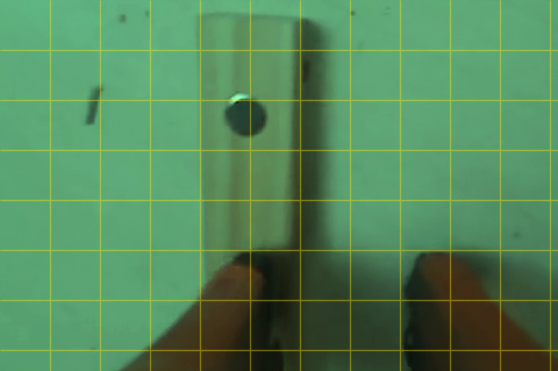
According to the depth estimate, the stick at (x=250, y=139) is 10.9 centimetres from the camera.
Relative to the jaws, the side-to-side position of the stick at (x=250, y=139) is 1.6 centimetres left.
